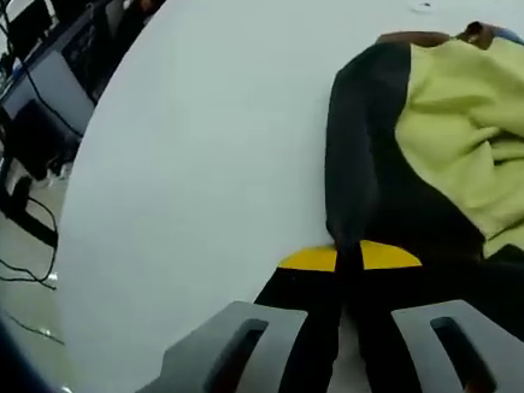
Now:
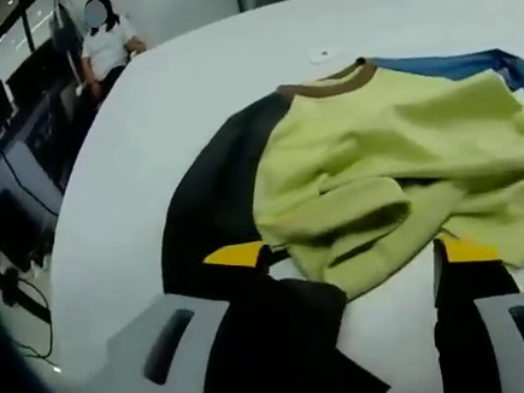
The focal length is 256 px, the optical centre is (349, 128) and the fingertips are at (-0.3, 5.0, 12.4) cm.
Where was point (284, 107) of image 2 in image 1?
[405, 57]
